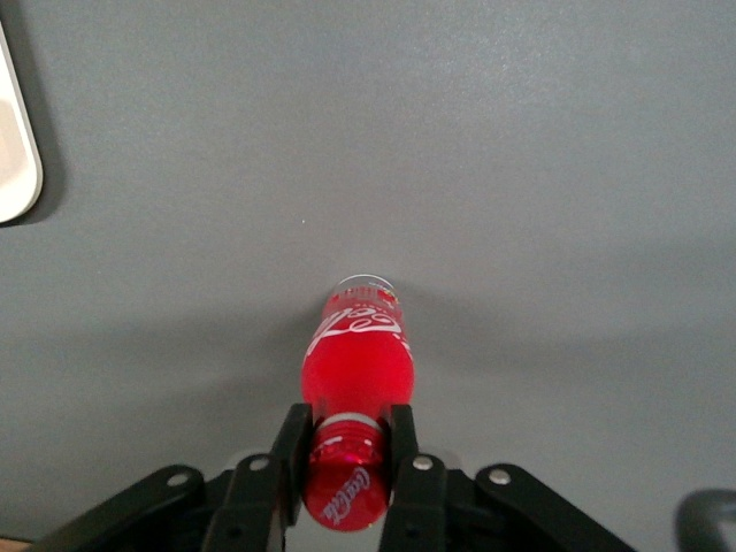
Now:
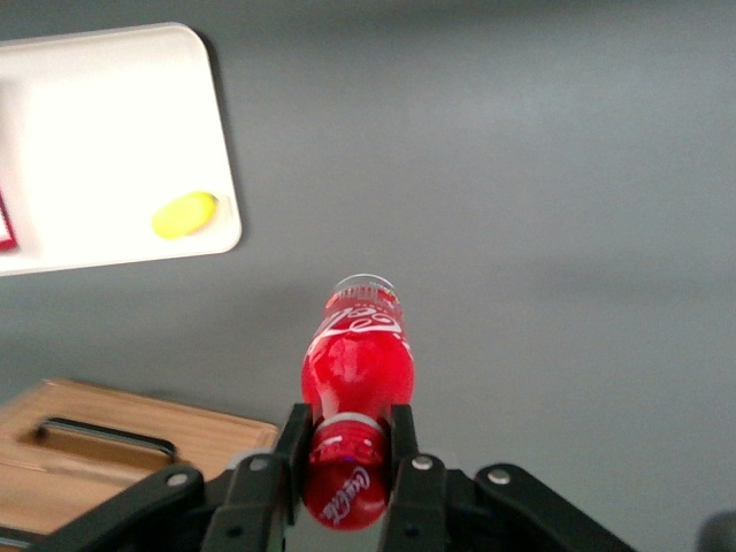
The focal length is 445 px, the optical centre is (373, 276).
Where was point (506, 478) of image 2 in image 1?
on the gripper
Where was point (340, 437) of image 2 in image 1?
moved
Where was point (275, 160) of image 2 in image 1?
[109, 24]
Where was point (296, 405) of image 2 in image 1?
on the gripper
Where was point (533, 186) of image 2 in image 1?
[632, 75]
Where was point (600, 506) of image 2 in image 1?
out of view
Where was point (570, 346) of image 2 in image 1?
[701, 390]
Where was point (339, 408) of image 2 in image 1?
moved
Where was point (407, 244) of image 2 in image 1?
[389, 198]
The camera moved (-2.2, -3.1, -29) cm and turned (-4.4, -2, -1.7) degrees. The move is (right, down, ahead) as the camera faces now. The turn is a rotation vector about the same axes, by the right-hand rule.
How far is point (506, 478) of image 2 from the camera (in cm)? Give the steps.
In image 1: it moves with the camera, so can't triangulate
Depth ≈ 9.9 cm
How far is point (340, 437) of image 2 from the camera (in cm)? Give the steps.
In image 1: it moved, so can't triangulate
Depth ≈ 13.6 cm
